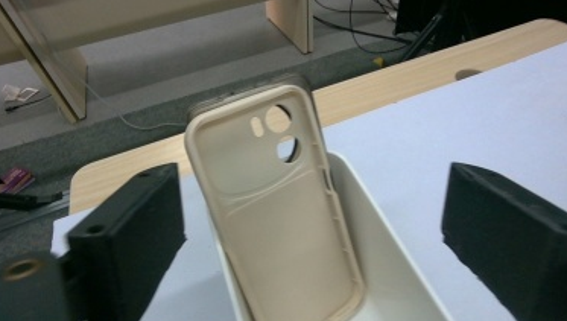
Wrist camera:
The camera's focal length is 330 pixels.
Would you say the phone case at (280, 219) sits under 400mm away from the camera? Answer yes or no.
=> Yes
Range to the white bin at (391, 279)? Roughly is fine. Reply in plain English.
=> Around 199mm.
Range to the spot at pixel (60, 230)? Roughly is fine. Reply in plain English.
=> Roughly 320mm.
